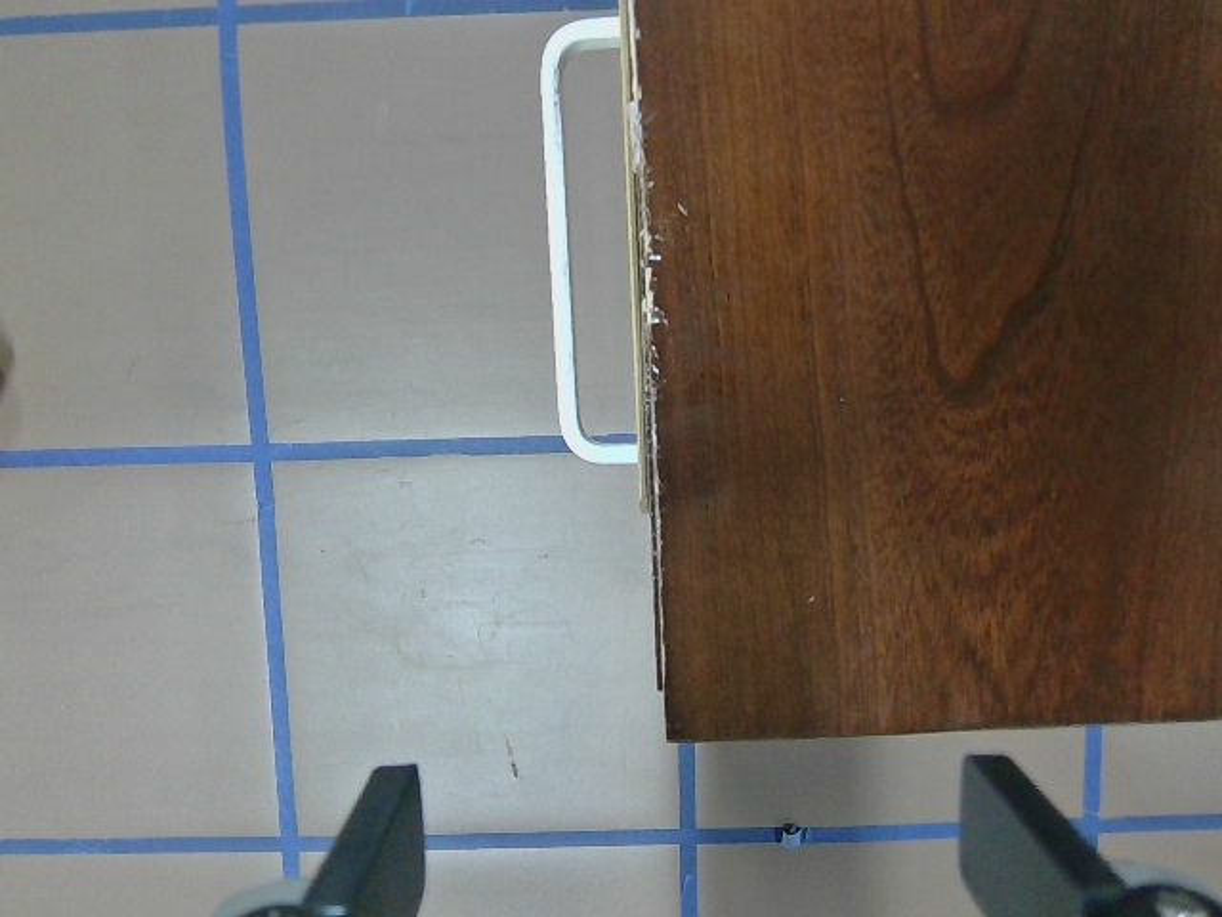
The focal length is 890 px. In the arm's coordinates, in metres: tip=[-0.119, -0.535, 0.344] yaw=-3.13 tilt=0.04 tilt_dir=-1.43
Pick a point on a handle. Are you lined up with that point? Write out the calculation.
Handle: at (587, 33)
Going straight down, the gripper lands at: (659, 604)
Error right in the picture ≈ -0.021 m
Error up in the picture ≈ 0.205 m
Picture right, in the arm's axes = (cos(yaw), sin(yaw)) = (cos(-3.13), sin(-3.13)) = (-1.000, -0.012)
Picture up, in the arm's axes = (-sin(yaw), cos(yaw)) = (0.012, -1.000)
Move = error right × picture right + error up × picture up = -0.021 × (-1.000, -0.012) + 0.205 × (0.012, -1.000) = (0.023, -0.205) m
New position = tip + move = (-0.119, -0.535) + (0.023, -0.205) = (-0.096, -0.740) m
Distance to move = √(0.023² + (-0.205)²) = 0.206 m
Lined up (within 0.02 m)? 0.206 ≥ 0.02, so no
